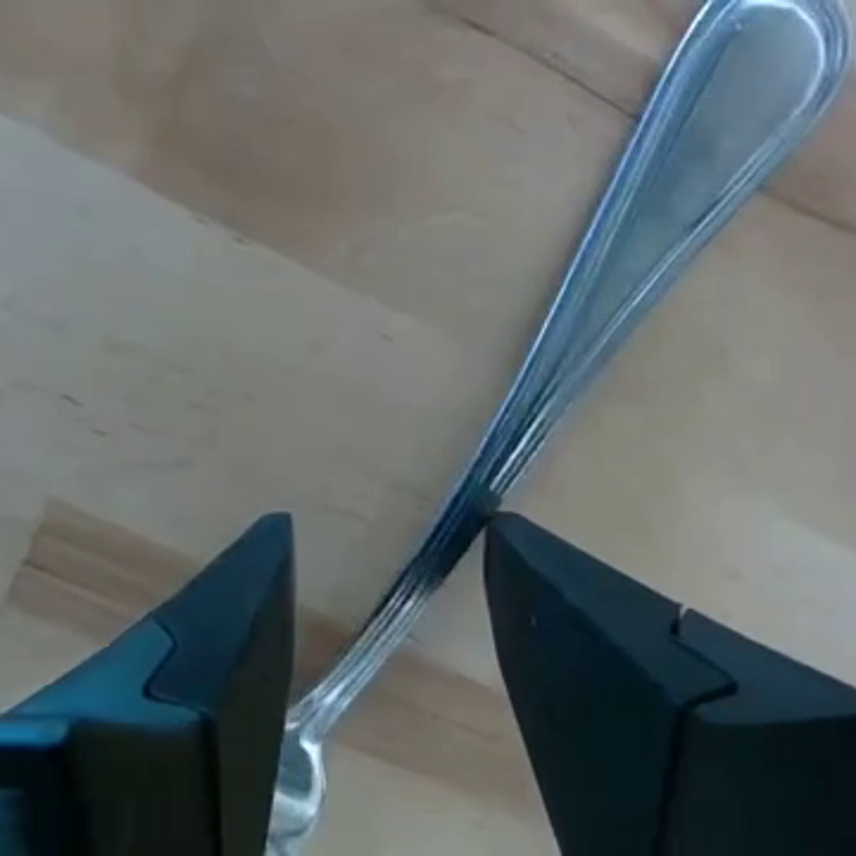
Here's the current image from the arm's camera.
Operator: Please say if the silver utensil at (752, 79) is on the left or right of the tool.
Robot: Right
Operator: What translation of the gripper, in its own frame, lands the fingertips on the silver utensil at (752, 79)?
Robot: 44mm to the right / 62mm up / 14mm forward
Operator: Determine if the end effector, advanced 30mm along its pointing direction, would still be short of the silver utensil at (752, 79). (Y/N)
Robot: N
